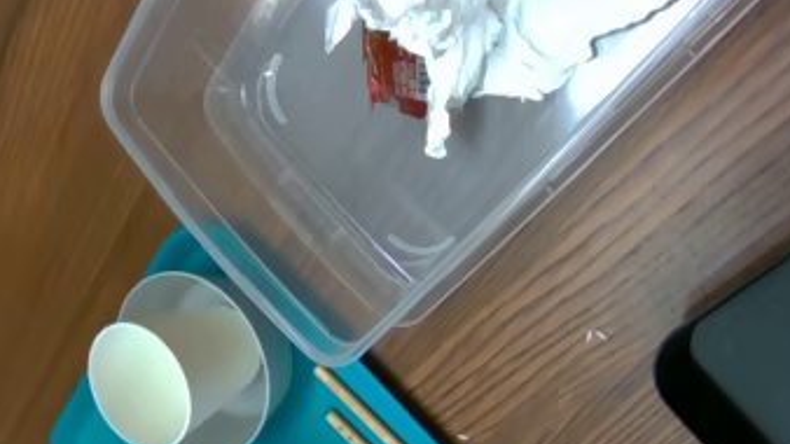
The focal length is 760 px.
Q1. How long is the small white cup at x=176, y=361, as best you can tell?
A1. about 4.1 inches

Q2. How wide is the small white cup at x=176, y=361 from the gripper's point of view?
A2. about 2.5 inches

